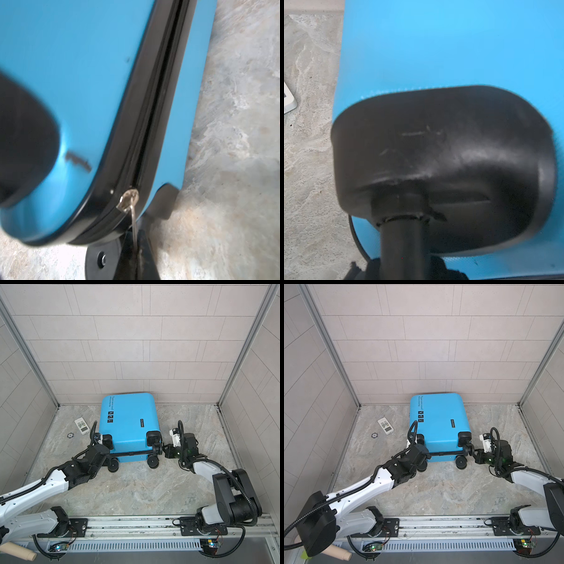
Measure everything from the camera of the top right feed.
> For the log: distance between the spot at (x=520, y=2) and the spot at (x=529, y=152)? [cm] Just the number.
8.5
> distance camera the spot at (x=291, y=233)
[cm] Just the number.
22.6
> Let me know the depth of the spot at (x=340, y=272). [cm] Just the number.
21.3
> Give me the direct distance from the spot at (x=525, y=90) to the spot at (x=340, y=272). [cm] Just the number.
23.8
